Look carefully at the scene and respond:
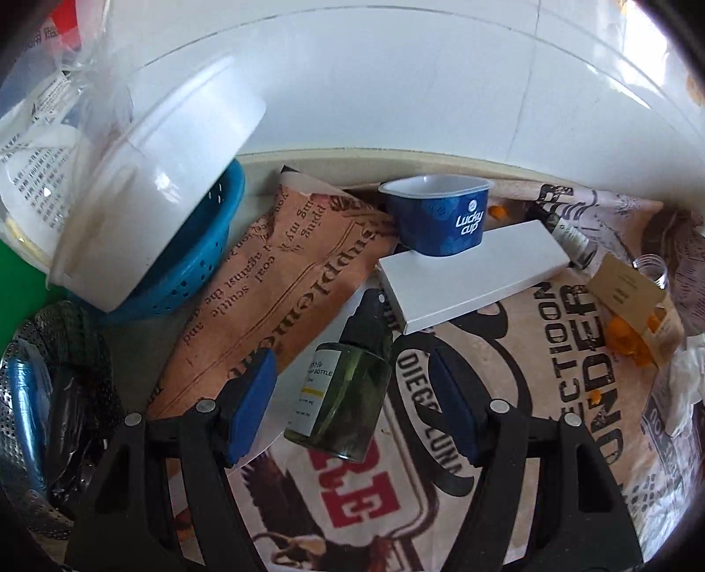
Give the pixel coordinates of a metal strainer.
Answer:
[27, 418]

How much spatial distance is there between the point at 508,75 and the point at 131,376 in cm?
37.8

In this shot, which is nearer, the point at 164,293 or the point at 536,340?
the point at 164,293

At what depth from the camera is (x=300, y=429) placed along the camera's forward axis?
10.4 cm

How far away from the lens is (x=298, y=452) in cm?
12.8

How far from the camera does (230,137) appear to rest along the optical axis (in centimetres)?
10.1

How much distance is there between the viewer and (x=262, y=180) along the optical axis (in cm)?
23.4

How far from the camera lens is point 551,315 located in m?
0.166

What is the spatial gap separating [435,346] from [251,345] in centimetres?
11.5

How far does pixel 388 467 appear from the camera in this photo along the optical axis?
12.2 centimetres

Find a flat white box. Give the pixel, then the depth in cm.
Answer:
(472, 277), 16.4 cm

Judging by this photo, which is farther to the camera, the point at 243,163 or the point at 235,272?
the point at 243,163

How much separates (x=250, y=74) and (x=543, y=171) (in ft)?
0.906

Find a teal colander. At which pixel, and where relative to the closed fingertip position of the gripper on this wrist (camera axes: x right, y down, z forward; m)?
(198, 260), offset (-0.090, -0.049, 0.010)

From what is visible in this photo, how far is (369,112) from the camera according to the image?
0.186 meters

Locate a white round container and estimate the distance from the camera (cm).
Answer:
(146, 198), 7.8 cm

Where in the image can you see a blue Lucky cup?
[441, 216]

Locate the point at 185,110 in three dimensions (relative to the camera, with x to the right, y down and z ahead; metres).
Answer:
(-0.067, -0.069, 0.075)

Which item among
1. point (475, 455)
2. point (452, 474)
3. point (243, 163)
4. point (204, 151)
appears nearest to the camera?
point (475, 455)

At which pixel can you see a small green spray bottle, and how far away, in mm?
(344,396), 110 mm

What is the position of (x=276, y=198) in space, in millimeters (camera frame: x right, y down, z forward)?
(-62, -71, 209)

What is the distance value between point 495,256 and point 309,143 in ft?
0.590

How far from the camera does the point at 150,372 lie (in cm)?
15.4
